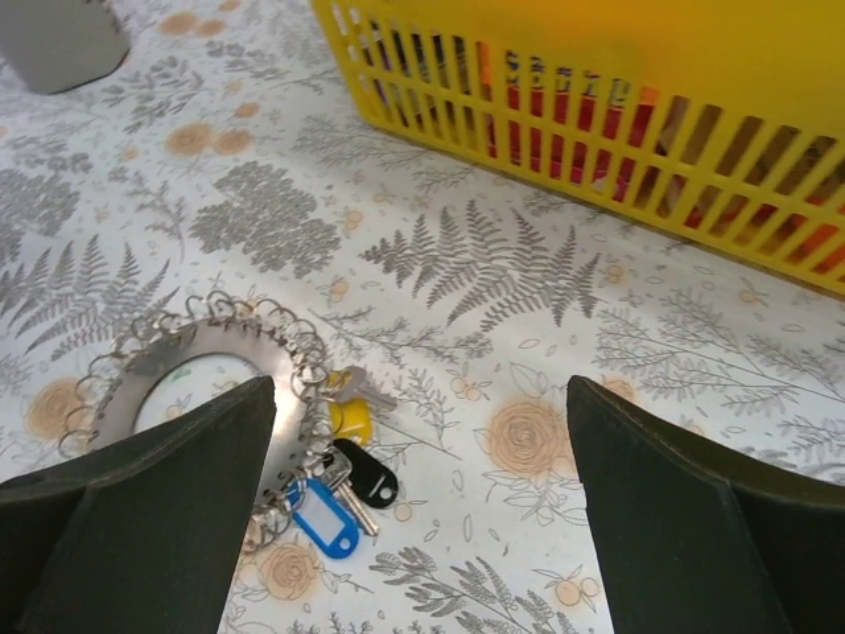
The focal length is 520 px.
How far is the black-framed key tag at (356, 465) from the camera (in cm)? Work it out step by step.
Real size ~ 4.7 cm
Edges: (333, 442), (392, 501)
Apparent size = sqrt((392 - 333)**2 + (501 - 442)**2) = 83 px
Depth = focal length * real size / apparent size = 520 * 4.7 / 83 = 29.4 cm
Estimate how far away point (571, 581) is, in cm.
24.8
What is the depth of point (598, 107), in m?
0.27
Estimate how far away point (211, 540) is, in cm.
10.6
